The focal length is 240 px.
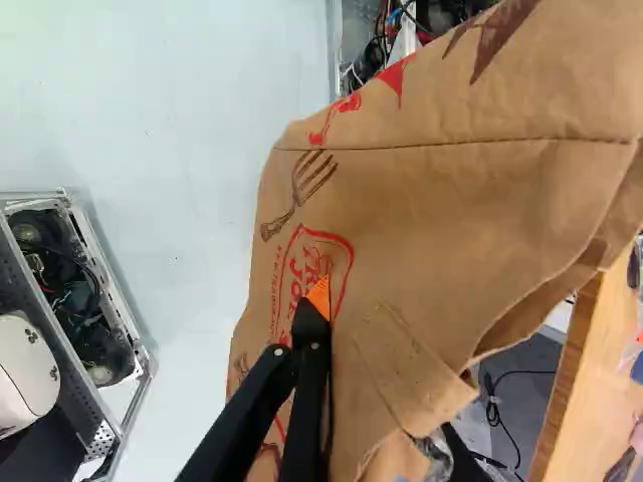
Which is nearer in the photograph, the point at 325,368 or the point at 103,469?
the point at 325,368

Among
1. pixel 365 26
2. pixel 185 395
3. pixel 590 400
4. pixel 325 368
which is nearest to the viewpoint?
pixel 325 368

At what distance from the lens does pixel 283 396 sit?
0.128 metres

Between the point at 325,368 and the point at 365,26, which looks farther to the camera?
the point at 365,26

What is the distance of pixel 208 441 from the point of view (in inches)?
3.37

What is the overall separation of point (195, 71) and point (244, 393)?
0.789 m

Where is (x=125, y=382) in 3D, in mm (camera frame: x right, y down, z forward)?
(-625, 398, 714)

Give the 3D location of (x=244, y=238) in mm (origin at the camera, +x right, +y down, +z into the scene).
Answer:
(-275, -40, 763)

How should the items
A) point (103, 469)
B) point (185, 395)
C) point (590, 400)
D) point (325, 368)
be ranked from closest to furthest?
point (325, 368), point (590, 400), point (103, 469), point (185, 395)

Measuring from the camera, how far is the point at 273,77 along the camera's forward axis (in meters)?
0.670

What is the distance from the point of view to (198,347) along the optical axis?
0.803m

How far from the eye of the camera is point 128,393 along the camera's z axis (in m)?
0.728

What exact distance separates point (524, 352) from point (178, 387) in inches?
50.31

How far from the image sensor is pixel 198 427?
86.2 cm

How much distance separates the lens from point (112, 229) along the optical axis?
2.113 ft

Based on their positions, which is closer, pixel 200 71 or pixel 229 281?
pixel 200 71

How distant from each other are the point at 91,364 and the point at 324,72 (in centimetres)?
100.7

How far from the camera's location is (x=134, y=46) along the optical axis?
55.3cm

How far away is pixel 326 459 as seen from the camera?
0.281 feet

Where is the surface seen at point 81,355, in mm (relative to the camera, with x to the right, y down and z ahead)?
(-610, 257, 569)

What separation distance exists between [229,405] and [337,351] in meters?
0.050

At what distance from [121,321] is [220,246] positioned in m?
0.324

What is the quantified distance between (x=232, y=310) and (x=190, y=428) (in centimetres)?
47.2
